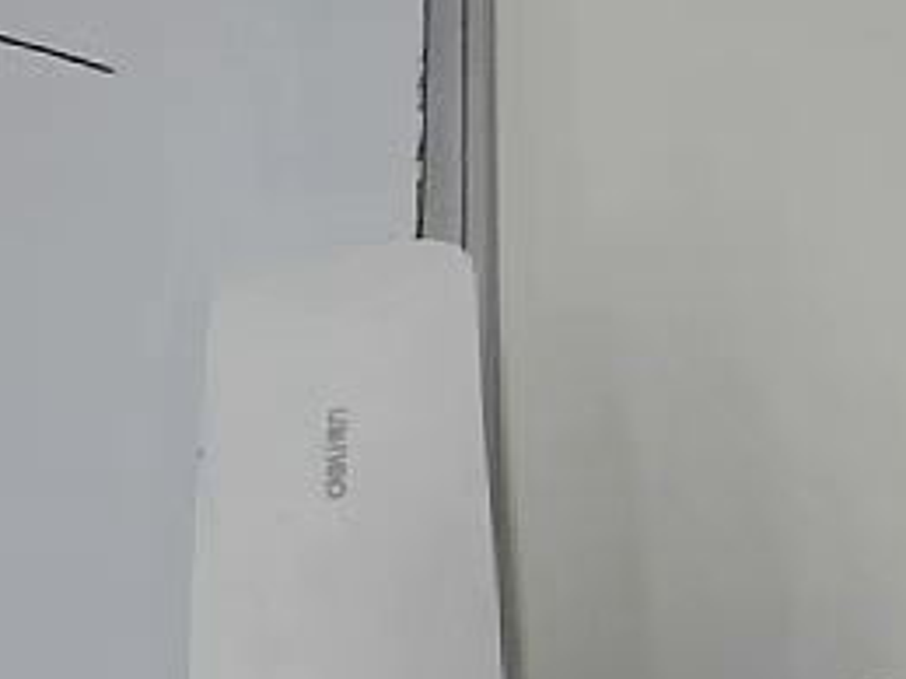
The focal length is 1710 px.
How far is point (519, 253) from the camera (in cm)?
43.0
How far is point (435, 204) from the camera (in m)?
0.42
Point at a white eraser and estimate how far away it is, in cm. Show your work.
Position in the image: (348, 673)
Opposite edges: (196, 532), (490, 514)
Size in the image = sqrt((490 - 196)^2 + (532 - 514)^2) = 295 px
True size ≈ 5.9 cm
Depth = focal length * true size / size in the image = 1710 * 5.9 / 295 = 34.2 cm
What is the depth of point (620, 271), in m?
0.42
